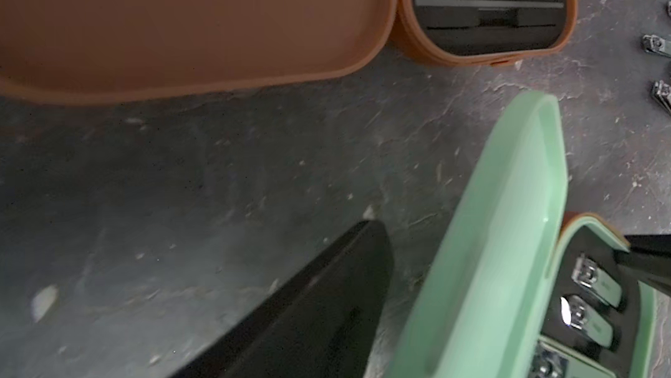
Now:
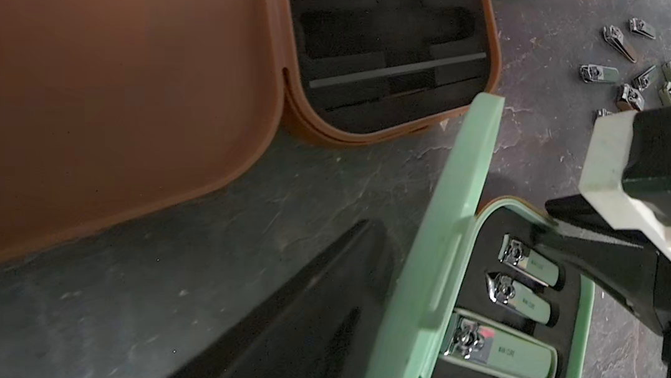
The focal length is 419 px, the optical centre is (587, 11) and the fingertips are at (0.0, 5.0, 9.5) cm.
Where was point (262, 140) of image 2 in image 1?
[376, 43]
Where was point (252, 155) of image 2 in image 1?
[368, 54]
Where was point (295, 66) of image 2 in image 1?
out of view
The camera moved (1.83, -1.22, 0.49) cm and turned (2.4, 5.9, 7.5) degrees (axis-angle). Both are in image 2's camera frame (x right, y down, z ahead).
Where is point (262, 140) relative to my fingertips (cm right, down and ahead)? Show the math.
Same point in image 1: (376, 43)
Lens distortion: small
With the camera's turn undone = (376, 43) rotated by (-2.4, -5.9, -7.5) degrees = (325, 95)
Parallax in x = 325 - 262 = 63 px
Pixels from centre = 325 - 587 = -262 px
Depth = (focal length · move right - pixels from centre · move ahead) / parallax = (419 · 1.83 - (-262) · 0.49) / 63 = (766.77 - (-128.38)) / 63 = 895.15 / 63 = 14.2 cm
Right of the camera ≈ -11.1 cm
Down from the camera ≈ 4.1 cm
From the fingertips = (right, down, depth) - fingertips = (-11.1, 4.1, 14.2) - (0.0, 5.0, 9.5) = (-11.1, -0.9, 4.7) cm
Would closing now pinch that exact spot? no
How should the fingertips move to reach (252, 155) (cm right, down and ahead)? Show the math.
Same point in image 1: (368, 54)
Lens distortion: small
With the camera's turn undone = (368, 54) rotated by (-2.4, -5.9, -7.5) degrees = (317, 108)
Parallax in x = 317 - 252 = 65 px
Pixels from centre = 317 - 587 = -270 px
Depth = (focal length · move right - pixels from centre · move ahead) / parallax = (419 · 1.83 - (-270) · 0.49) / 65 = (766.77 - (-132.3)) / 65 = 899.07 / 65 = 13.8 cm
Right of the camera ≈ -11.1 cm
Down from the camera ≈ 4.5 cm
From the fingertips = (right, down, depth) - fingertips = (-11.1, 4.5, 13.8) - (0.0, 5.0, 9.5) = (-11.1, -0.5, 4.3) cm
Would closing now pinch that exact spot? no
